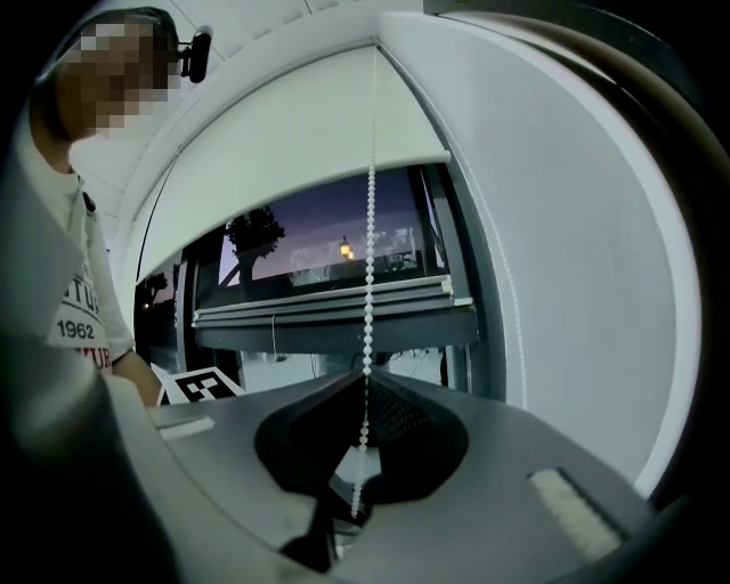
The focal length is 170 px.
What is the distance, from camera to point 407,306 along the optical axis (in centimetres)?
30.8

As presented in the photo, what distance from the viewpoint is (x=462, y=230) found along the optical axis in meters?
0.291

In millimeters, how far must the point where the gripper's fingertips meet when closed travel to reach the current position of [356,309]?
224

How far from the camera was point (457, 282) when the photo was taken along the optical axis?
0.954 ft

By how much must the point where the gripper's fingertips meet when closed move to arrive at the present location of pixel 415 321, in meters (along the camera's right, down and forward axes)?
(0.094, 0.007, 0.206)

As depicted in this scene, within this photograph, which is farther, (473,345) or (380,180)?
(380,180)

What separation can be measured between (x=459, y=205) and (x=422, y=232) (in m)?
0.089

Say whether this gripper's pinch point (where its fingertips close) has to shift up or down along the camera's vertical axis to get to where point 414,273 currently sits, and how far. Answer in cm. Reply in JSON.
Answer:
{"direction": "up", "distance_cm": 8.5}

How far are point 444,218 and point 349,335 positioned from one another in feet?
0.983

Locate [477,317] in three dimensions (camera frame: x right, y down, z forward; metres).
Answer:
(0.197, 0.052, 0.283)

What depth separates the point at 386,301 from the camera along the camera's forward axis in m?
0.320

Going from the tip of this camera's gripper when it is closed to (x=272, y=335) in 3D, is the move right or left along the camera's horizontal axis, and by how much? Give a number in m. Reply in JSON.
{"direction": "left", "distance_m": 0.226}

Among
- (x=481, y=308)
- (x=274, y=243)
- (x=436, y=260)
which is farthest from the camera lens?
(x=274, y=243)

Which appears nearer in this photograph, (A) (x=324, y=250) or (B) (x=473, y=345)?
(B) (x=473, y=345)

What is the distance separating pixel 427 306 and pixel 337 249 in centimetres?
23.3

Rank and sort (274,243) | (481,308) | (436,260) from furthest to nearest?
1. (274,243)
2. (436,260)
3. (481,308)

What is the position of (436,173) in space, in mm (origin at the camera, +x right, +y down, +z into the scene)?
(148, -255, 326)

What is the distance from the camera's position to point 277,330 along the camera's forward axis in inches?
14.59

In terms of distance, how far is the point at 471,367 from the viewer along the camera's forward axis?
1.060 feet

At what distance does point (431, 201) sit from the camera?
13.00 inches

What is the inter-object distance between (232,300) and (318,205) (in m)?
0.378

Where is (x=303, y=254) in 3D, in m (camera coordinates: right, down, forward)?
(-0.161, -0.085, 0.405)

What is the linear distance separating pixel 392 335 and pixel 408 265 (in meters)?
0.143

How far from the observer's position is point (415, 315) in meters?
0.314

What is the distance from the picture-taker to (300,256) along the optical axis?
40.7 centimetres

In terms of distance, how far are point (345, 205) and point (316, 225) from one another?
8.6 cm

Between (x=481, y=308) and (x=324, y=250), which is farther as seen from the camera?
(x=324, y=250)
